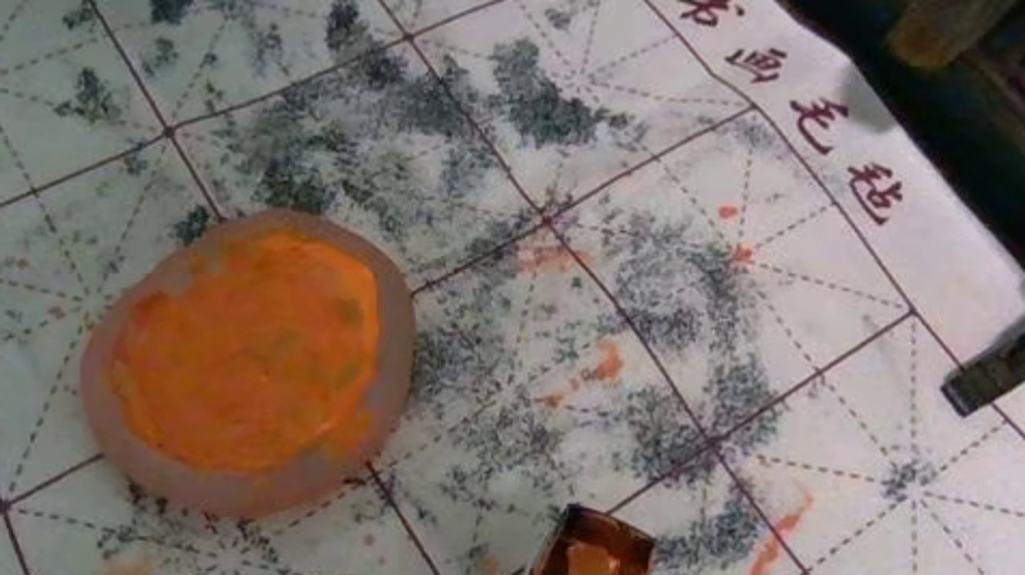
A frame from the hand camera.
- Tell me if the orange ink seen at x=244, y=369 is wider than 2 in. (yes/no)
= yes
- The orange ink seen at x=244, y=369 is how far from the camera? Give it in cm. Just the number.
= 26.1
